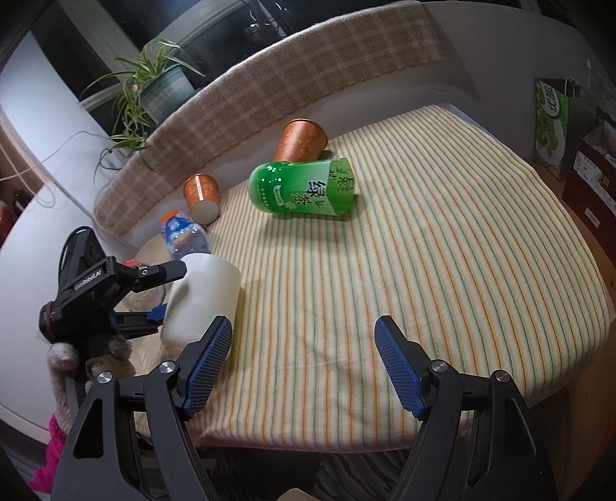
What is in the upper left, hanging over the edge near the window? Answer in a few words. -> A leafy potted plant
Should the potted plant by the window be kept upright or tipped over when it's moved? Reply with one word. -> Upright
Quick one: how much further out is the point at (425, 102) than the green tea bottle seen at (304, 189)? -> 4.3 inches
Farther one, the point at (293, 99) or the point at (409, 261)? -> The point at (293, 99)
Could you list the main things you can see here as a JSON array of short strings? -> ["potted plant", "green bottle", "two copper-coloured cups", "clear bottle with a blue label", "white cylindrical object", "striped tablecloth", "checked cloth", "black gripper", "gloved hand", "boxes"]
What's the depth of the point at (456, 162) in this frame? -> 8.5 inches
